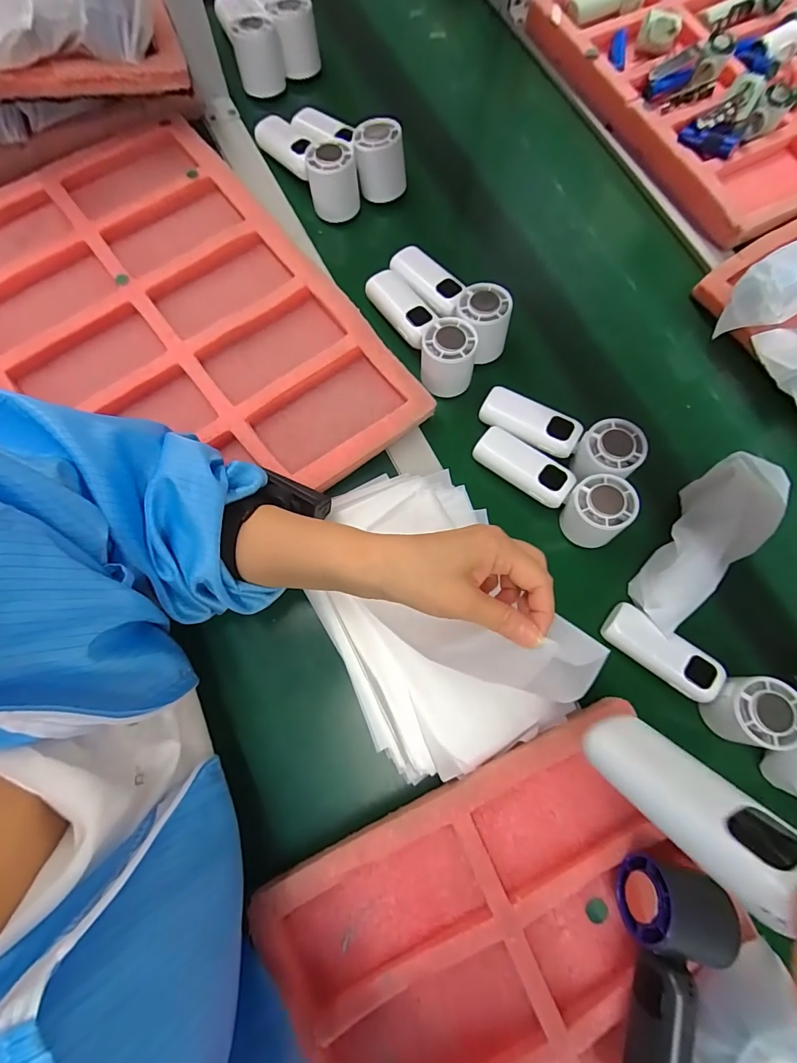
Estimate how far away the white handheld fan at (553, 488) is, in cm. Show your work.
Edge pixels: (490, 427), (617, 536)
Physical size ≈ 16.1 cm
Size in the image = √((617 - 490)² + (536 - 427)²) = 167 px
Focal length ≈ 430 px
Distance from the camera = focal length · physical size / size in the image = 430 · 16.1 / 167 = 41.5 cm
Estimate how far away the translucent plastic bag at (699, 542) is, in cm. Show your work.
Edge pixels: (775, 464), (634, 605)
Physical size ≈ 18.4 cm
Size in the image = √((775 - 634)² + (605 - 464)²) = 199 px
Distance from the camera = focal length · physical size / size in the image = 430 · 18.4 / 199 = 39.8 cm
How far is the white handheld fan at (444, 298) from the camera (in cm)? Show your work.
Edge pixels: (402, 248), (499, 357)
Physical size ≈ 15.7 cm
Size in the image = √((499 - 402)² + (357 - 248)²) = 146 px
Distance from the camera = focal length · physical size / size in the image = 430 · 15.7 / 146 = 46.2 cm
